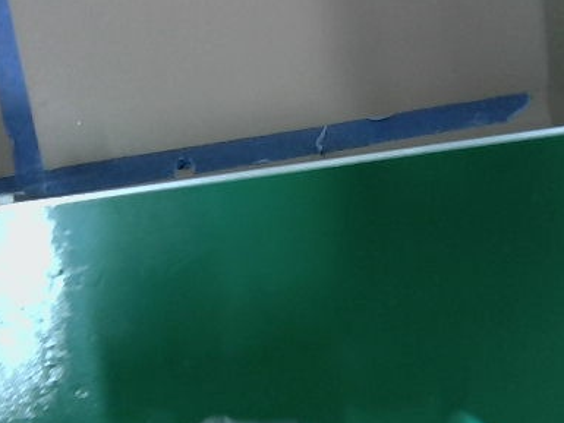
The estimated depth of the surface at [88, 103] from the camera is 10 inches.
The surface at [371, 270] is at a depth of 7 inches.
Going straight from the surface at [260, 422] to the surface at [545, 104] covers 7 inches.
